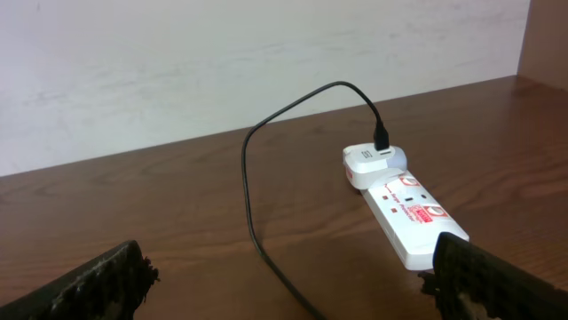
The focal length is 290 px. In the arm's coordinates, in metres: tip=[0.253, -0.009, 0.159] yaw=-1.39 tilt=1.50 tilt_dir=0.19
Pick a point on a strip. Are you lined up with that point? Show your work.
Strip: at (404, 209)
Where the gripper would land if lowered vertically: below the image
Error right in the image ~ 0.107 m
Error up in the image ~ 0.178 m
Image right, in the arm's axes = (cos(yaw), sin(yaw)) = (cos(-1.39), sin(-1.39)) = (0.180, -0.984)
Image up, in the arm's axes = (-sin(yaw), cos(yaw)) = (0.984, 0.180)
Move = error right * image right + error up * image up = 0.107 * (0.180, -0.984) + 0.178 * (0.984, 0.180) = (0.194, -0.073) m
Target = tip + move = (0.253, -0.009) + (0.194, -0.073) = (0.447, -0.082) m
Distance to move = sqrt(0.194**2 + (-0.073)**2) = 0.207 m
Lined up (within 0.02 m)? 0.207 >= 0.02, so no
